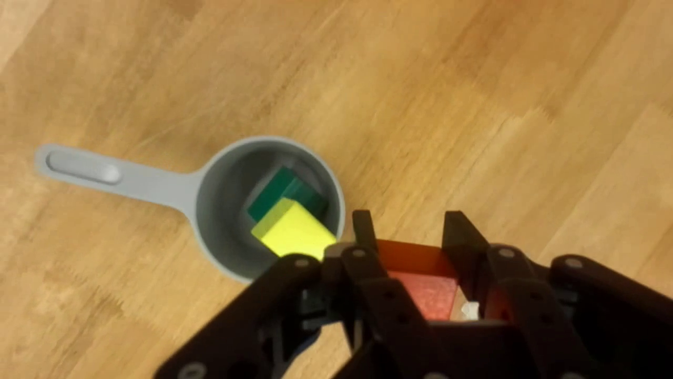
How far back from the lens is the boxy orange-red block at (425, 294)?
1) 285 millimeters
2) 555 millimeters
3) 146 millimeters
3
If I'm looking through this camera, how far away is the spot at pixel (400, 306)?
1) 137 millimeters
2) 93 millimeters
2
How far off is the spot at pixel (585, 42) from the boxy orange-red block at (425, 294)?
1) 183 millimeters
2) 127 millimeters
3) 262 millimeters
3
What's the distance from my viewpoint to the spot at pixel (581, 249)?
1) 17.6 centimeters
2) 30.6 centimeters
2
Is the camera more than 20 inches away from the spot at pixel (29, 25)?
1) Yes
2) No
2
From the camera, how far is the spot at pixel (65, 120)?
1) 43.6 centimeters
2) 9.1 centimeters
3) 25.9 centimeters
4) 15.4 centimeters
3
